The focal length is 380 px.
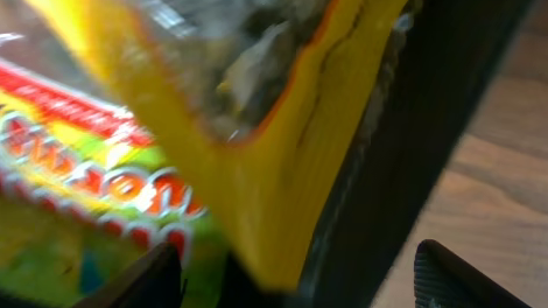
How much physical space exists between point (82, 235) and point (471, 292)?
0.354 ft

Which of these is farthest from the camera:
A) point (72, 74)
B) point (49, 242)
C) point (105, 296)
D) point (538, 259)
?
point (538, 259)

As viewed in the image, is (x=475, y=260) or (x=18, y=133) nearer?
(x=18, y=133)

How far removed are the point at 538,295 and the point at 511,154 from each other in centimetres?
7.0

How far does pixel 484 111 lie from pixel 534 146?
0.02m

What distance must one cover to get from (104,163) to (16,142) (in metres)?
0.03

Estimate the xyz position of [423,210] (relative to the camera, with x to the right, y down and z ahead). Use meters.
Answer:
(0.056, 0.021, 0.140)

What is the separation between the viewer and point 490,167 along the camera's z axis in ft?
0.43

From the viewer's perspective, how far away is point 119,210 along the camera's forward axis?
0.12 meters

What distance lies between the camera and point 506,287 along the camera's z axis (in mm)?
154

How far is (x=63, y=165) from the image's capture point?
111 mm

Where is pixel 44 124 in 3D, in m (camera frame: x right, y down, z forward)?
(-0.063, -0.008, 0.106)

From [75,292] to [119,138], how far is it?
54 mm

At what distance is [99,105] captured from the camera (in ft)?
0.34

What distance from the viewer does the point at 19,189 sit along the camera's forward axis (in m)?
0.12

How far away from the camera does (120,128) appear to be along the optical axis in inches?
4.12

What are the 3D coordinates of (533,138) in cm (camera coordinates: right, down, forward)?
(8.9, -0.5, 12.4)

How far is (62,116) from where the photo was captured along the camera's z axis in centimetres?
10.5

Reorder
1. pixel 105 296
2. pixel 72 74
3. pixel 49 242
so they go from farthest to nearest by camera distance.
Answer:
pixel 49 242 > pixel 72 74 > pixel 105 296

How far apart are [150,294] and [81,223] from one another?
0.05m

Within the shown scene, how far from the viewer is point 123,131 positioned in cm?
10.5

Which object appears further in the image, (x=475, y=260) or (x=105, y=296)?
(x=475, y=260)
